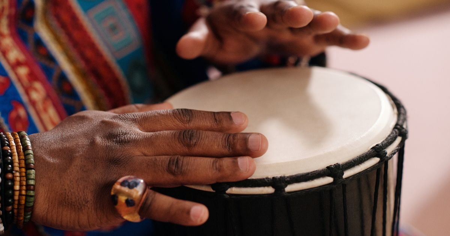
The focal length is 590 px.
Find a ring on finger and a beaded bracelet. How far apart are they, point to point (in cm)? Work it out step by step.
Ring on finger: at (129, 197), depth ≈ 43.0 cm
Beaded bracelet: at (21, 182), depth ≈ 45.1 cm
Gap in the image plane ≈ 8.6 cm
Depth gap = 45.1 - 43.0 = 2.1 cm
Distance = sqrt(gap in the image plane^2 + depth gap^2) = sqrt(8.6^2 + 2.1^2) = 8.9 cm
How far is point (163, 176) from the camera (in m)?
0.450
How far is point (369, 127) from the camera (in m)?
0.480
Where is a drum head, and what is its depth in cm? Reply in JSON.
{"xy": [300, 114], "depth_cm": 52.1}
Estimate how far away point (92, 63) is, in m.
0.649
